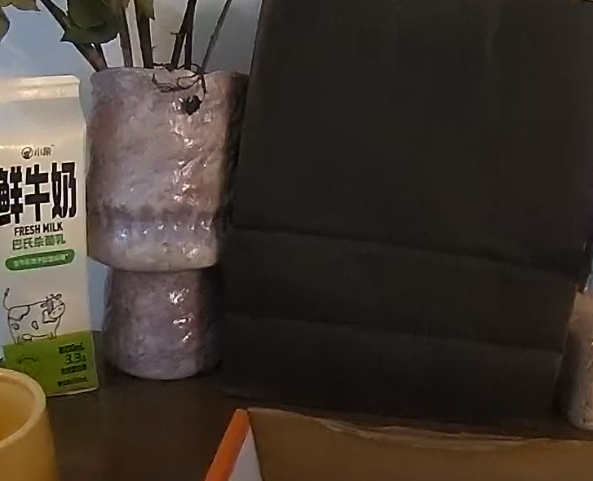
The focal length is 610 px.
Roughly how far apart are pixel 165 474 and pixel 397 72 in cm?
30.6

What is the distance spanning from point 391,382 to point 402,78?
0.223 metres

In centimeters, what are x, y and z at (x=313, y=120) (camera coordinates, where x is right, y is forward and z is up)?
(1.0, 42.5, 8.5)

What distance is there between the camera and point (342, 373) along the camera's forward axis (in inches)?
17.73

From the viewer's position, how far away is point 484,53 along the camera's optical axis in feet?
1.303

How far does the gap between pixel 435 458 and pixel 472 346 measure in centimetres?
16.0

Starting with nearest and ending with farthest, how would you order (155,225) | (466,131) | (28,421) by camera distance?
(28,421), (466,131), (155,225)

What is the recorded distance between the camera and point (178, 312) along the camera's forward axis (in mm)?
475

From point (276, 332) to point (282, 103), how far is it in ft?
0.550

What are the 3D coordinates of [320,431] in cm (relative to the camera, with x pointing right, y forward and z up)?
(1.1, 29.0, -9.4)

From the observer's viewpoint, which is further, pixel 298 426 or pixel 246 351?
pixel 246 351

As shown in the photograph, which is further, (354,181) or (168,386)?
(168,386)

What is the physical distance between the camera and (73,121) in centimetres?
41.1

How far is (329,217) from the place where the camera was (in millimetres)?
435

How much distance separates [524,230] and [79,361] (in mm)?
343

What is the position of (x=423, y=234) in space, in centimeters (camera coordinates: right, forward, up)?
(8.9, 42.5, 0.5)

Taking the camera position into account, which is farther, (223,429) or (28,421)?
(223,429)

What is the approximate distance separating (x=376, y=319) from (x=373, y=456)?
0.161 meters

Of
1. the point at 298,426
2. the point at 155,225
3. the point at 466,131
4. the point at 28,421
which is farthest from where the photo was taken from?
the point at 155,225

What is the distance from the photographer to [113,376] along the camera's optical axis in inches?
19.00

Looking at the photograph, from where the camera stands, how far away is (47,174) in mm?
403

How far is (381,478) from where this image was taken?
0.954ft

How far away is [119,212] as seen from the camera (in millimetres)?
439
